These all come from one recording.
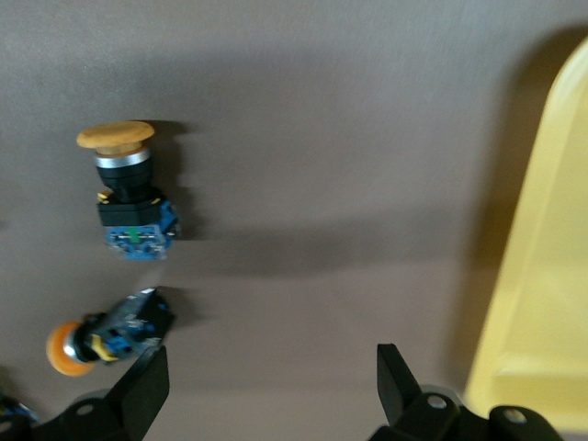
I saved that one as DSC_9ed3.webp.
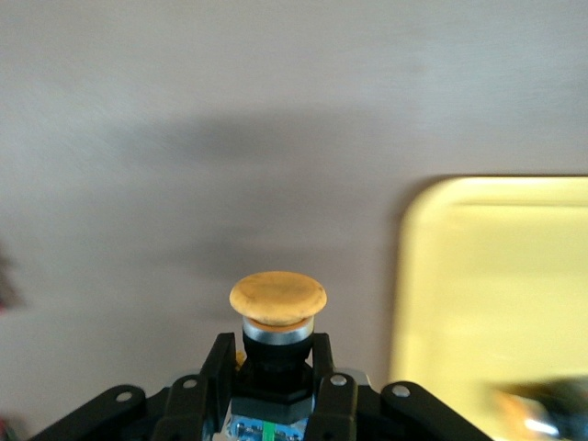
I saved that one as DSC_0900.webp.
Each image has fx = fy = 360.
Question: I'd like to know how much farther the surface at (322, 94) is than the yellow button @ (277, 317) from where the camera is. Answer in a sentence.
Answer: Depth-wise, the surface at (322, 94) exceeds the yellow button @ (277, 317) by 10.8 centimetres.

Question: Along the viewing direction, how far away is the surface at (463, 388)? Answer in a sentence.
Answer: Relative to the camera, the surface at (463, 388) sits at a depth of 28.5 centimetres.

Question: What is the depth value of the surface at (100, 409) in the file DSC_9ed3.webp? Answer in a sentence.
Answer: Along the camera's viewing axis, the surface at (100, 409) in the file DSC_9ed3.webp is 10.4 centimetres out.

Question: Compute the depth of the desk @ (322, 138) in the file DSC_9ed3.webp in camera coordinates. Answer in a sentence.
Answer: The photo places the desk @ (322, 138) in the file DSC_9ed3.webp at a depth of 20.6 centimetres.

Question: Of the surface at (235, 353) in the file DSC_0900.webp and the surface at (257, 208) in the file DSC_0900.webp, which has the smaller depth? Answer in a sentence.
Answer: Of the surface at (235, 353) in the file DSC_0900.webp and the surface at (257, 208) in the file DSC_0900.webp, the camera is closer to the surface at (235, 353) in the file DSC_0900.webp.

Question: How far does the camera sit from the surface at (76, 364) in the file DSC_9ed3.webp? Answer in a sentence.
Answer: The surface at (76, 364) in the file DSC_9ed3.webp has a depth from the camera of 24.9 centimetres.

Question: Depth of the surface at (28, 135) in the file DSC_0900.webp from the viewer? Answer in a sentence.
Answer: The surface at (28, 135) in the file DSC_0900.webp has a depth from the camera of 27.4 centimetres.

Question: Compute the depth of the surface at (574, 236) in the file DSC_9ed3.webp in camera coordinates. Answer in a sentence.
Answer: In camera coordinates, the surface at (574, 236) in the file DSC_9ed3.webp has a depth of 22.2 centimetres.

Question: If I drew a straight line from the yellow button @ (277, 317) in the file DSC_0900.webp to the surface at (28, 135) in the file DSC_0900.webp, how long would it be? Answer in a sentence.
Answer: Going straight from the yellow button @ (277, 317) in the file DSC_0900.webp to the surface at (28, 135) in the file DSC_0900.webp covers 27.0 centimetres.

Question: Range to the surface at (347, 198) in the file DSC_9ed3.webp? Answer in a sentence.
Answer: The surface at (347, 198) in the file DSC_9ed3.webp appears at a camera distance of 22.0 centimetres.

